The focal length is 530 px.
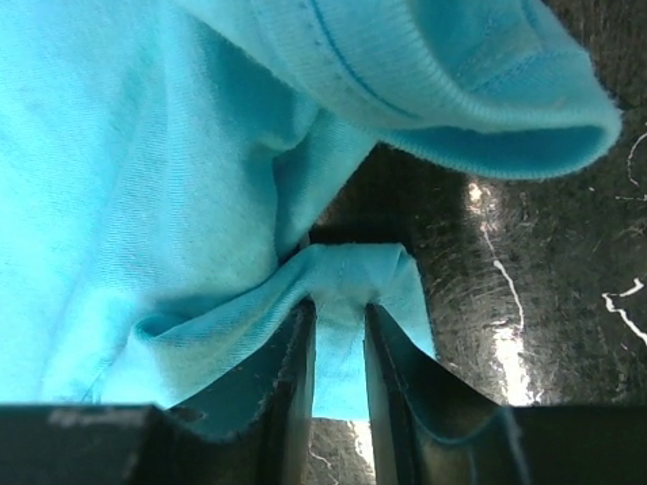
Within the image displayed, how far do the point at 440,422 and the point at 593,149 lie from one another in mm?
57

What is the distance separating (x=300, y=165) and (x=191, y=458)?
92mm

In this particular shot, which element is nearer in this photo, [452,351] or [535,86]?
[535,86]

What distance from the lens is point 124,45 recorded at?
0.398ft

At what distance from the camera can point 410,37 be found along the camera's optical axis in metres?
0.074

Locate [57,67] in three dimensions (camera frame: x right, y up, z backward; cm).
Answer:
(-6.3, 4.1, -12.7)

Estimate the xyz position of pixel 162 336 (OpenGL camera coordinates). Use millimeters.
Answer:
(-41, -24, -138)

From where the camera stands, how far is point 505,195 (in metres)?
0.131

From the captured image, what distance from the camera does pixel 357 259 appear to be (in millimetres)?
141

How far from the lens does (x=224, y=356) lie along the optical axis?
0.457 ft

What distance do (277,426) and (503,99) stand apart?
66 millimetres

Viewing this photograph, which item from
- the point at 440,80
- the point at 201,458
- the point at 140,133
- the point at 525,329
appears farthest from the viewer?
the point at 525,329

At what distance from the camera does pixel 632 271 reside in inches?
5.36

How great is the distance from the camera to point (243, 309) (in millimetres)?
137

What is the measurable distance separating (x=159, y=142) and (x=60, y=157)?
0.111 ft

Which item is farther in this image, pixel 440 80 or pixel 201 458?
pixel 440 80

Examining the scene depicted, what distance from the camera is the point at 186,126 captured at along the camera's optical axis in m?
0.117

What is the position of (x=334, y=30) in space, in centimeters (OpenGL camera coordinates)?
(0.2, 3.1, -7.7)

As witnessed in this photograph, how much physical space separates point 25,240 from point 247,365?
0.094 meters

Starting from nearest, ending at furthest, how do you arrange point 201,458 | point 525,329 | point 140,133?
1. point 201,458
2. point 140,133
3. point 525,329

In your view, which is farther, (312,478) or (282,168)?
(312,478)

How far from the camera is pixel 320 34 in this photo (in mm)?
77

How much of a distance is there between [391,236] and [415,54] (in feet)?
0.231
